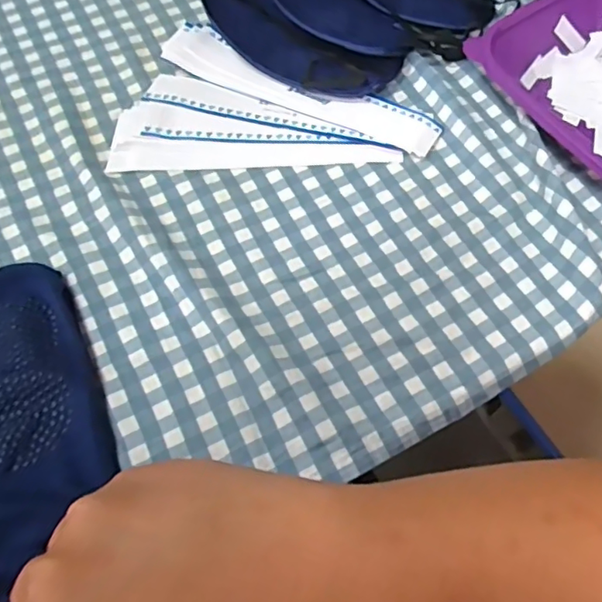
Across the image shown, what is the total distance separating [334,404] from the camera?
1.081ft

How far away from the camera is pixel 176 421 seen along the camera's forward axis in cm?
34.3

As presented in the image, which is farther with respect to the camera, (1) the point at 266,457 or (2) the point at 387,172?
(2) the point at 387,172

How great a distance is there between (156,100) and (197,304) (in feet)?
0.593

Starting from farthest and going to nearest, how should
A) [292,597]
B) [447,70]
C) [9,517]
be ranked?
[447,70] > [9,517] > [292,597]

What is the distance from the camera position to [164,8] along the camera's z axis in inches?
18.73

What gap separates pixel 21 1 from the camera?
1.611 ft

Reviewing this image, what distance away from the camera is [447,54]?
42.4 centimetres

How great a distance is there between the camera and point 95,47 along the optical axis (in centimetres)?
46.3

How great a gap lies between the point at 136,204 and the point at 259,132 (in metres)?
0.102

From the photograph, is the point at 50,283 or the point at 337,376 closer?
the point at 337,376

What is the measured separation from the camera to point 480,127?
0.392m

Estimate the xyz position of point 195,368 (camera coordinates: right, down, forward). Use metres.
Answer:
(-0.060, 0.040, 0.353)

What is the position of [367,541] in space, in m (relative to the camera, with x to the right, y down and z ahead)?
(0.027, 0.091, 0.216)

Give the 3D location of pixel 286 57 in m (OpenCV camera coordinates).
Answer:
(-0.009, -0.192, 0.427)

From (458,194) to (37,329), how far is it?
0.938 ft

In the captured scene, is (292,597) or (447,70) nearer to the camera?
(292,597)

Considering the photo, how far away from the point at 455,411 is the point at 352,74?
25.7 centimetres

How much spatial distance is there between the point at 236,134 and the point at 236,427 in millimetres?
214

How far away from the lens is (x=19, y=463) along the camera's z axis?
1.098 ft

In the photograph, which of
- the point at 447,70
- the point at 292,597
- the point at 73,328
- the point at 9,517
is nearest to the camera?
the point at 292,597

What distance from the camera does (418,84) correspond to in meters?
0.421

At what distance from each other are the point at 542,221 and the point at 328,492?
0.802 ft
